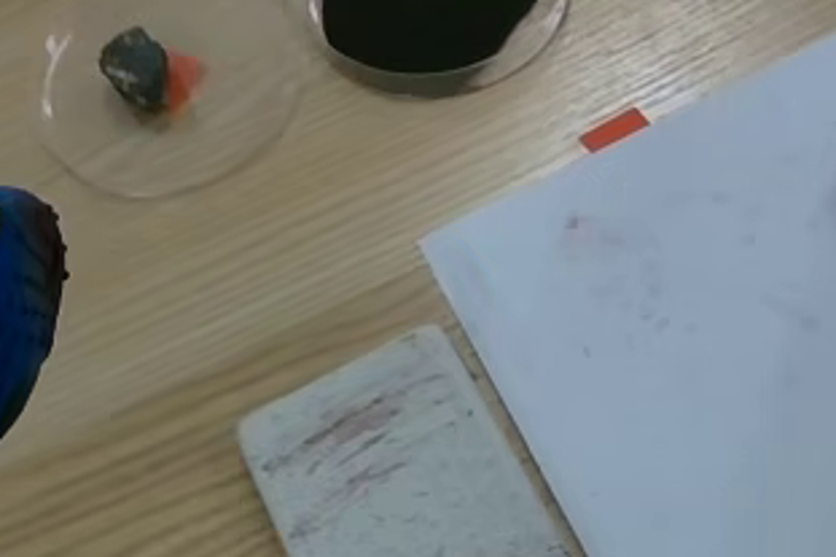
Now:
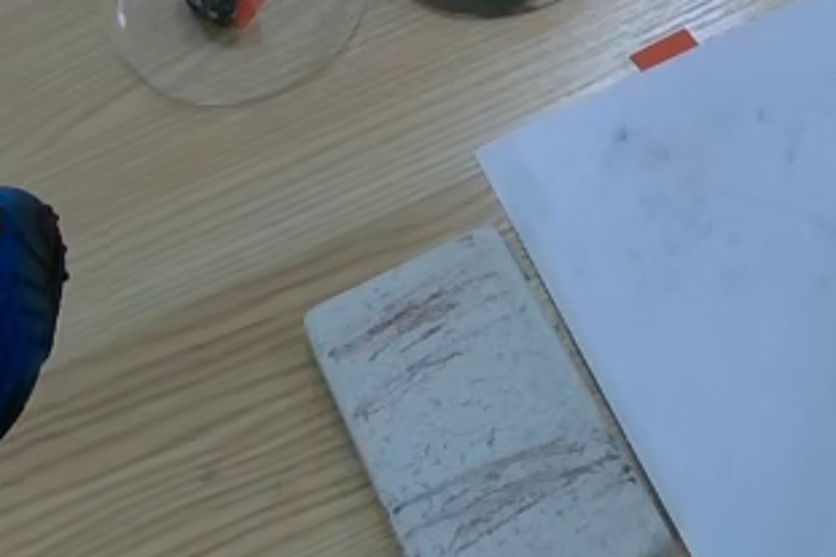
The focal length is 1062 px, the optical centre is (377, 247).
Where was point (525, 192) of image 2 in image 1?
[472, 284]
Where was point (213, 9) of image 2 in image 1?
[142, 94]
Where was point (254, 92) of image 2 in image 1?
[186, 182]
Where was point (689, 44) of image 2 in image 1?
[640, 123]
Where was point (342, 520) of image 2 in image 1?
out of view
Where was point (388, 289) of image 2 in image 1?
[326, 395]
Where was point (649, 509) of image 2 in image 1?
out of view
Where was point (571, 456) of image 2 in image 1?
out of view
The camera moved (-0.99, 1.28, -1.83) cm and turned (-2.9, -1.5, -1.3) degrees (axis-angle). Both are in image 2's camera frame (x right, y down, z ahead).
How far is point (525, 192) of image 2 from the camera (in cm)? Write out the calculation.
Same point in image 1: (472, 284)
Lens distortion: small
With the camera's turn undone = (472, 284) rotated by (2.9, 1.5, 1.3) degrees = (500, 233)
Parallax in y = 233 − 192 = 41 px
Pixels from centre = 233 − 247 = -14 px
Depth = (focal length × move down − pixels from centre × move ahead) ÷ parallax = (1062 × 1.28 − (-14) × (-1.83)) ÷ 41 = (1359.36 − 25.62) ÷ 41 = 1333.74 ÷ 41 = 32.5 cm
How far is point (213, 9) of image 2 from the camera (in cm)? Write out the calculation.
Same point in image 1: (142, 94)
Lens distortion: small
With the camera's turn undone = (142, 94) rotated by (2.9, 1.5, 1.3) degrees = (173, 35)
Parallax in x = 173 − 213 = -40 px
Pixels from centre = 173 − 377 = -204 px
Depth = (focal length × move right − pixels from centre × move ahead) ÷ parallax = (1062 × (-0.99) − (-204) × (-1.83)) ÷ (-40) = (-1051.38 − 373.32) ÷ (-40) = -1424.7 ÷ (-40) = 35.6 cm
